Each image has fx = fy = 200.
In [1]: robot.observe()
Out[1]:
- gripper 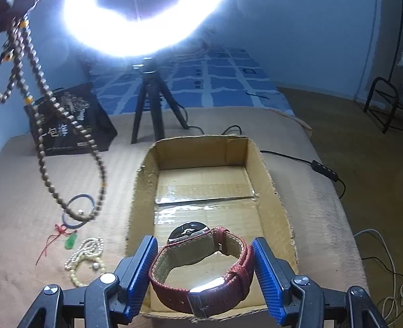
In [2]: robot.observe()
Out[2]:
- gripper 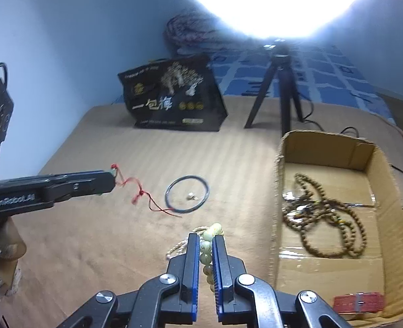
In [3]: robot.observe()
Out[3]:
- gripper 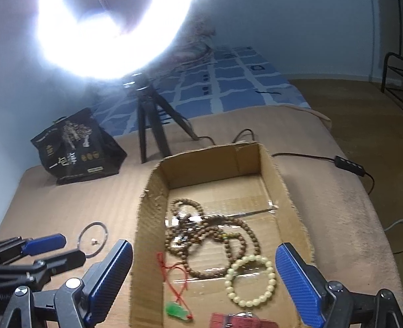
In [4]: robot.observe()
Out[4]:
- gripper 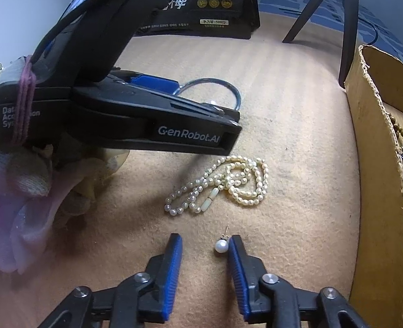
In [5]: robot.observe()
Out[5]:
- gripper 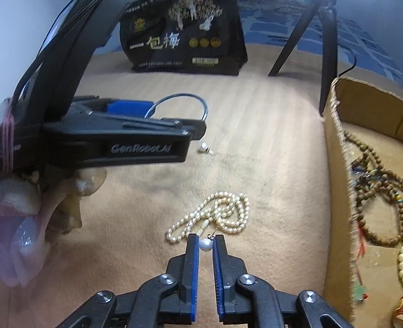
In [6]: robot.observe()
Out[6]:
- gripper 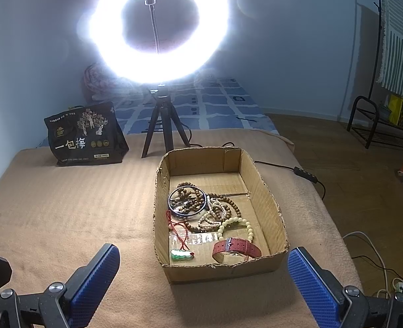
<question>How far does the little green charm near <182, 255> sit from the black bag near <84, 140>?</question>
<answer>About 41.3 cm.</answer>
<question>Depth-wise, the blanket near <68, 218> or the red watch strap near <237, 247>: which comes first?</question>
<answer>The red watch strap.</answer>
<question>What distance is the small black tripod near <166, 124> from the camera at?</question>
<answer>About 44.5 cm.</answer>
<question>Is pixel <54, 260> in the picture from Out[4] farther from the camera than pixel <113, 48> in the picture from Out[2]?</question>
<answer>No.</answer>
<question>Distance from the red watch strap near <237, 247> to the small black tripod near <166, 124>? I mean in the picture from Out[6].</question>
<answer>About 31.3 cm.</answer>
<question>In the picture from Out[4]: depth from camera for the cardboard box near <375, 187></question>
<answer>About 9.4 cm.</answer>
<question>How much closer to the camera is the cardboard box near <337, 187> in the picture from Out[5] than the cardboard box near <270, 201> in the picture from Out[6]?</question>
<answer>17.1 cm.</answer>
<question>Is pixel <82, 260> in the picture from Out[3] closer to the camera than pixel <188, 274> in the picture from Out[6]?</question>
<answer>Yes.</answer>
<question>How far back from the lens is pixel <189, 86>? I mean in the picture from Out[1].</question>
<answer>About 72.2 cm.</answer>
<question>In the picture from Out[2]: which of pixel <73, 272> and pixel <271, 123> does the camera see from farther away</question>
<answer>Pixel <271, 123>.</answer>
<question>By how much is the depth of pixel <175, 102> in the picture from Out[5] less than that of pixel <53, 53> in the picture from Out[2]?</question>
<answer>18.3 cm.</answer>
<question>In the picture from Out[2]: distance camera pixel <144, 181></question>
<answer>About 36.2 cm.</answer>
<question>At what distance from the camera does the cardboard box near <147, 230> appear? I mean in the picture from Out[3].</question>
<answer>About 24.0 cm.</answer>
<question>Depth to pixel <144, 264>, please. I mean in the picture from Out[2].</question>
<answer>About 24.6 cm.</answer>
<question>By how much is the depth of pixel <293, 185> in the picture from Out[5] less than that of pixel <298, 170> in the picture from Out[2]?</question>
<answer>12.4 cm.</answer>
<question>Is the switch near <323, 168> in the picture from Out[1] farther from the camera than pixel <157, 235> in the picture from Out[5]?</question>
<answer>Yes.</answer>
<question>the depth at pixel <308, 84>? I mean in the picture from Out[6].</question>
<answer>About 159.8 cm.</answer>
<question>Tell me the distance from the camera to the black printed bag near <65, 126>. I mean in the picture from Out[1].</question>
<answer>About 40.4 cm.</answer>
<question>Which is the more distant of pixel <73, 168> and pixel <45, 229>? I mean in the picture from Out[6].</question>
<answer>Pixel <73, 168>.</answer>
